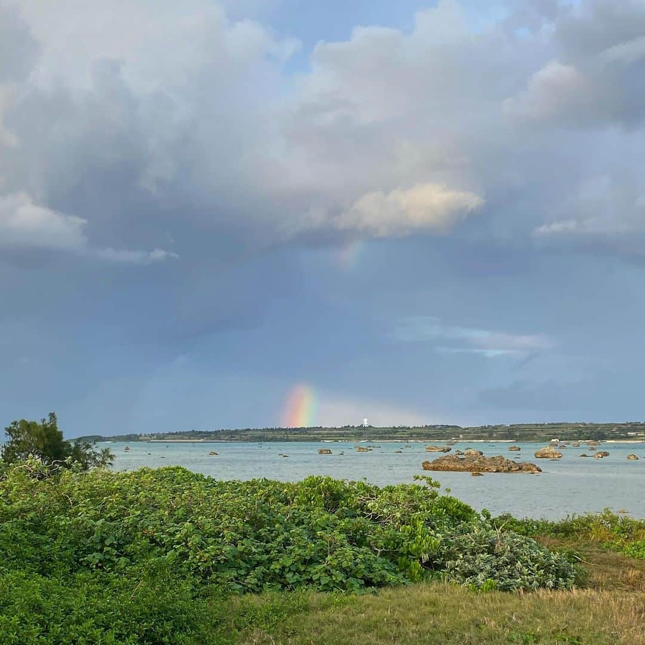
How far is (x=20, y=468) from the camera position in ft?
49.0

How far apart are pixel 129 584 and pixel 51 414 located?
30.0 metres

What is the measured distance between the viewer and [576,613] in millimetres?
9039

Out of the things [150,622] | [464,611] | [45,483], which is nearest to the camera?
[150,622]

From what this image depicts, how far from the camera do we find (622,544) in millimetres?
16594

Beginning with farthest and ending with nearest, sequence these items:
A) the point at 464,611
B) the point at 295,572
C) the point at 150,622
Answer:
the point at 295,572
the point at 464,611
the point at 150,622

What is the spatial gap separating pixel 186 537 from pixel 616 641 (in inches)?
270

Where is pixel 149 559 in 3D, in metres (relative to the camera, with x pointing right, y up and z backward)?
(-2.75, -3.75, -9.92)

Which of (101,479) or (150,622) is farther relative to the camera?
(101,479)

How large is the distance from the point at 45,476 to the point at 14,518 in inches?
216

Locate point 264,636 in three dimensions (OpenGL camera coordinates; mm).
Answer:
(-766, -4129, -8234)

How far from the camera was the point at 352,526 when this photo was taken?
41.8 feet

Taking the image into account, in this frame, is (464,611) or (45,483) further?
(45,483)

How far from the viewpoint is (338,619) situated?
8.73 m

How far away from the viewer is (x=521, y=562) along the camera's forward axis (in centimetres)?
1180

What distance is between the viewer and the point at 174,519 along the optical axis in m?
11.9

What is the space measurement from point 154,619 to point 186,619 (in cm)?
50

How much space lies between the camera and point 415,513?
45.4 feet

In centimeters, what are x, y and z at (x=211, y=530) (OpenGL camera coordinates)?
(-198, -370, -1114)

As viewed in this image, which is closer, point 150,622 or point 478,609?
point 150,622

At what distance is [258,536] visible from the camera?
468 inches

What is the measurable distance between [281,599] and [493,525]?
331 inches

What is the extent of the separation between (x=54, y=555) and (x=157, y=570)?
1825 millimetres
